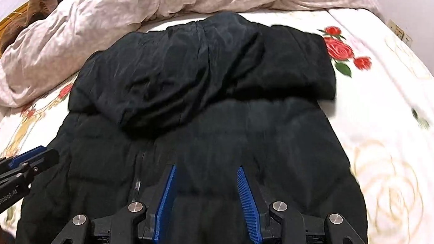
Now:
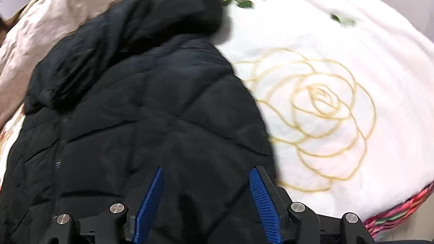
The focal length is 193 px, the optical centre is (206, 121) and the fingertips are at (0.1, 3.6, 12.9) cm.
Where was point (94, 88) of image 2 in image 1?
[186, 129]
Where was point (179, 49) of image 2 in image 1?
[299, 119]
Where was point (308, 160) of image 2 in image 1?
out of view
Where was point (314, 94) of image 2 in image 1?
[392, 196]
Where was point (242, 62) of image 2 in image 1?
[346, 147]
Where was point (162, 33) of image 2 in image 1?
[279, 89]
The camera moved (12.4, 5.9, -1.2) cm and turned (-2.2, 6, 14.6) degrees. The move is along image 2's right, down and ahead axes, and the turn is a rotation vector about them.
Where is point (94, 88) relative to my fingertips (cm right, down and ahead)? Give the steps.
In image 1: (186, 129)
Lens distortion: too large to triangulate
Depth ≈ 25.7 cm
Right of the camera ≈ -17.2 cm
Down from the camera ≈ -5.0 cm
From the fingertips = (right, down, depth) - fingertips = (-17.2, -5.0, 25.7) - (0.1, 3.6, 12.9) = (-17.3, -8.6, 12.8) cm
Between the fingers? no
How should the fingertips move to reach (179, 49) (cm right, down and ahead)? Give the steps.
In image 1: (299, 119)
Lens distortion: too large to triangulate
Depth ≈ 24.1 cm
Right of the camera ≈ -3.5 cm
Down from the camera ≈ -9.6 cm
From the fingertips = (right, down, depth) - fingertips = (-3.5, -9.6, 24.1) - (0.1, 3.6, 12.9) = (-3.6, -13.2, 11.2) cm
Between the fingers? no
